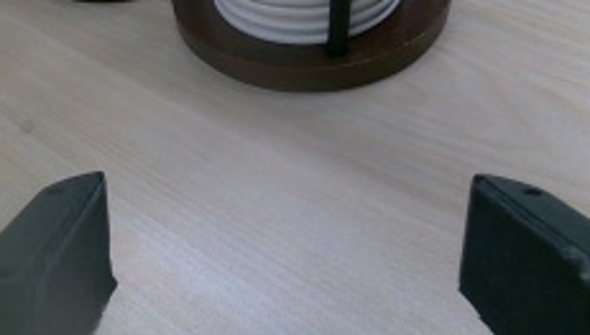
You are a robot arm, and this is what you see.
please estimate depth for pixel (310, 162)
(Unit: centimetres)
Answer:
approx. 17.6 centimetres
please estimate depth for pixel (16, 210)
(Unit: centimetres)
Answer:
approx. 16.7 centimetres
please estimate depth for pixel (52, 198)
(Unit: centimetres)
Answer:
approx. 8.4 centimetres
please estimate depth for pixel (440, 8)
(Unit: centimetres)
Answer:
approx. 20.3 centimetres
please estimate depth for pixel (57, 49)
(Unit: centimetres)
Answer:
approx. 21.3 centimetres
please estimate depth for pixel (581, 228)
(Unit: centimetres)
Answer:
approx. 8.3 centimetres
